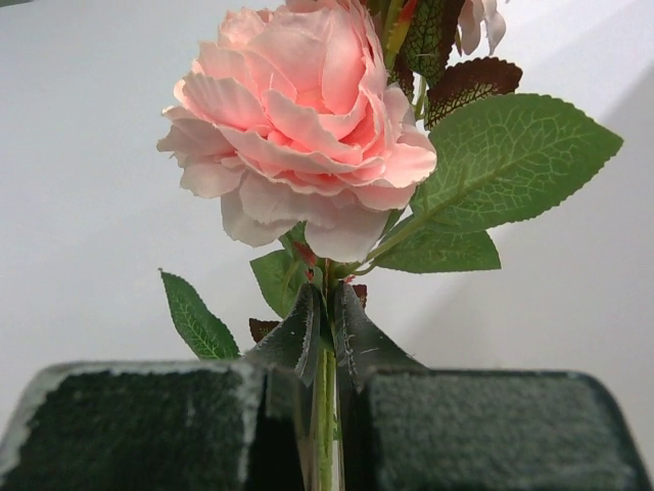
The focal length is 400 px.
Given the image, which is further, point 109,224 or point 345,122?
point 109,224

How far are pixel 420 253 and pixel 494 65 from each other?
6.5cm

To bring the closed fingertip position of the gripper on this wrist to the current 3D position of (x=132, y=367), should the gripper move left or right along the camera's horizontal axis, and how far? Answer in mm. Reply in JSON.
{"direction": "left", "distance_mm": 16}

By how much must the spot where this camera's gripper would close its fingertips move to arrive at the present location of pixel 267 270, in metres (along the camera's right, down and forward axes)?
(-0.026, -0.007, 0.021)

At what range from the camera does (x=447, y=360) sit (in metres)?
0.51

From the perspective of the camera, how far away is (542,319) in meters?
0.48

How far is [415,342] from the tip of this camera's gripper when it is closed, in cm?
39.3

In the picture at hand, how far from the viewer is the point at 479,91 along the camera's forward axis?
5.07 inches

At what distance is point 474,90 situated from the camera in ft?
0.42

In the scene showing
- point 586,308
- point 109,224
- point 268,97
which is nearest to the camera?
point 268,97

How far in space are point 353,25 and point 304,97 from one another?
0.02 m

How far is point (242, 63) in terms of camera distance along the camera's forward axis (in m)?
0.09

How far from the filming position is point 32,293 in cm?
64.5

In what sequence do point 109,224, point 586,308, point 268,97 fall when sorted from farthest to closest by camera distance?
point 109,224 → point 586,308 → point 268,97

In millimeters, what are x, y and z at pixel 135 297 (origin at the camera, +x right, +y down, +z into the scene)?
(-296, 73, 599)

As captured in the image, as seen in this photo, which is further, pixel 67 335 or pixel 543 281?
pixel 67 335

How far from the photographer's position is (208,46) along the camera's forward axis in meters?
0.10

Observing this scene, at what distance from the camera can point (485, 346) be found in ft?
1.62

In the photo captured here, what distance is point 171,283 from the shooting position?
18.0 centimetres

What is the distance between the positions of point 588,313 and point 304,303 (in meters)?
0.47

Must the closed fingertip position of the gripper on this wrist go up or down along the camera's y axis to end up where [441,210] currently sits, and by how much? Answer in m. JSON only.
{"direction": "up", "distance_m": 0.029}

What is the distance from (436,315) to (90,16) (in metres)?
0.68

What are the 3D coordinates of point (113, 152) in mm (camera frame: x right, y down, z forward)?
(-326, -143, 592)

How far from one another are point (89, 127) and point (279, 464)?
0.70m

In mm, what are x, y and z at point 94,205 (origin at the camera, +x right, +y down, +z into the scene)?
(-362, -66, 605)

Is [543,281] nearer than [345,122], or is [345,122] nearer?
[345,122]

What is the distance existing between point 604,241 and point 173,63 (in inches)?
24.63
